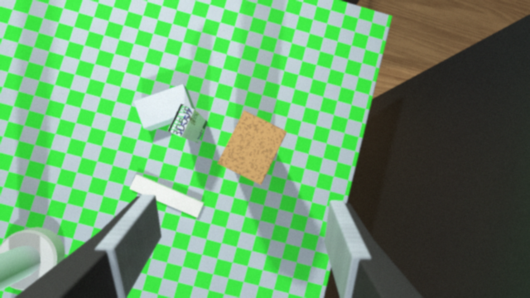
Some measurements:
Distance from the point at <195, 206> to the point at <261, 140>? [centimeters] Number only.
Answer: 22.2
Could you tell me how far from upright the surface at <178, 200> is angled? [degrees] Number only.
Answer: 90
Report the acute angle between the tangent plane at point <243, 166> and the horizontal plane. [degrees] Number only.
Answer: 0
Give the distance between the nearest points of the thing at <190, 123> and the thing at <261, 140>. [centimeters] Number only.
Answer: 6.5
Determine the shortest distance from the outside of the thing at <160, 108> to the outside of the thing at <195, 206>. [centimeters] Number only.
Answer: 7.5
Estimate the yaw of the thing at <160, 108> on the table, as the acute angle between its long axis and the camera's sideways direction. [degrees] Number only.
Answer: 21
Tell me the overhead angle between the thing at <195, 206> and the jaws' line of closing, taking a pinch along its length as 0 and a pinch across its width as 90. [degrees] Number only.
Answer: 22
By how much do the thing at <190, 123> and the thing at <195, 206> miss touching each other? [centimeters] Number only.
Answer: 8.6
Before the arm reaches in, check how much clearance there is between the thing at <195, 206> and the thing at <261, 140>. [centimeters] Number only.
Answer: 7.9
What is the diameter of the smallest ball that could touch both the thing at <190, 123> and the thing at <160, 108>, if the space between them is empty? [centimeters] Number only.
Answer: 0.5
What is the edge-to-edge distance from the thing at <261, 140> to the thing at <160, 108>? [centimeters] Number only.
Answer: 8.9
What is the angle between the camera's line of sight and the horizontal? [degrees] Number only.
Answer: 86
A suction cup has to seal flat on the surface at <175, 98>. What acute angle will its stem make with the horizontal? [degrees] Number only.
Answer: 90
